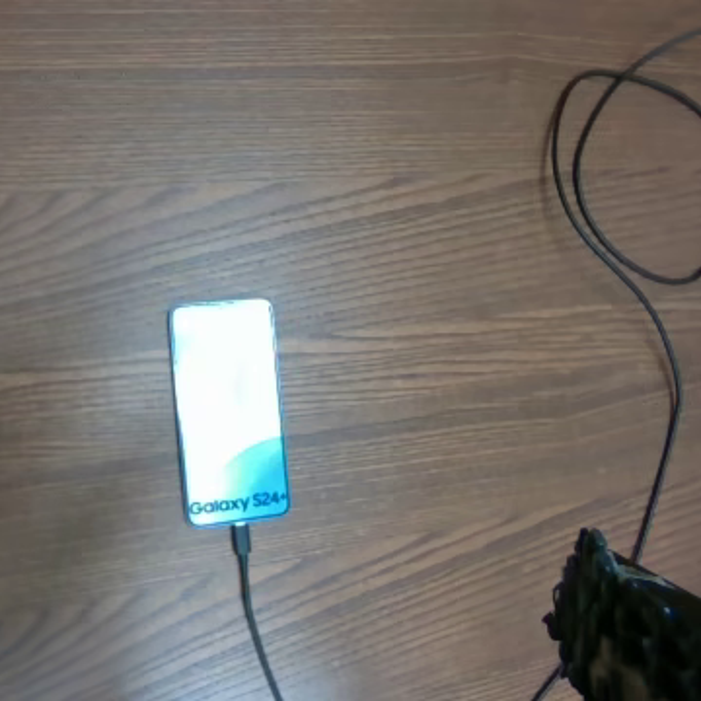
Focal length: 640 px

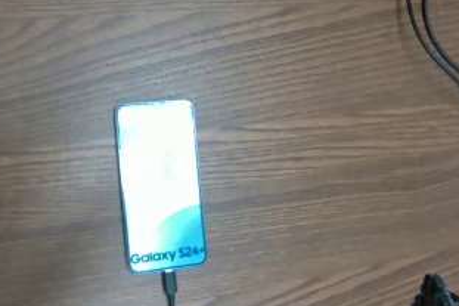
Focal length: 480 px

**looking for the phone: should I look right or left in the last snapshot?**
left

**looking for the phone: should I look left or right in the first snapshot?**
left

